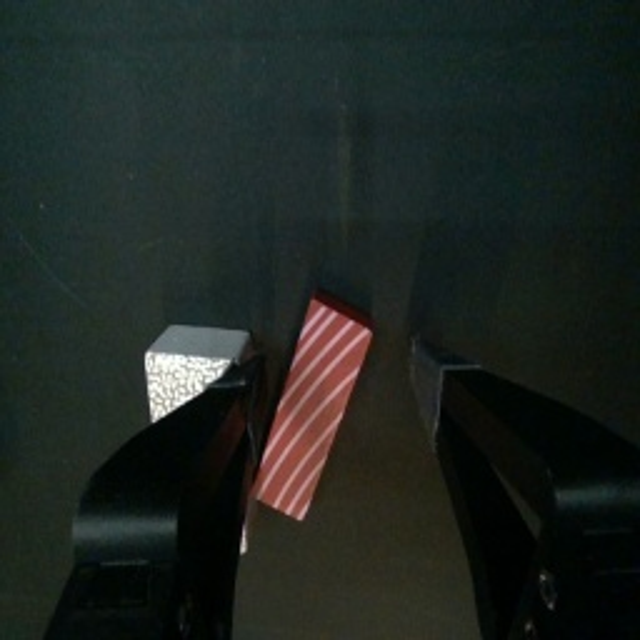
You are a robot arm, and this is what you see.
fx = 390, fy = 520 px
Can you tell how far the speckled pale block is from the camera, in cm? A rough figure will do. 13 cm
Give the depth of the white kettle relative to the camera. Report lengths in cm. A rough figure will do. There isn't a white kettle in this view.
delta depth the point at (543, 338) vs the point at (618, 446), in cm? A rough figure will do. 7 cm
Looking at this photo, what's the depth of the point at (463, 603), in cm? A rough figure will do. 18 cm
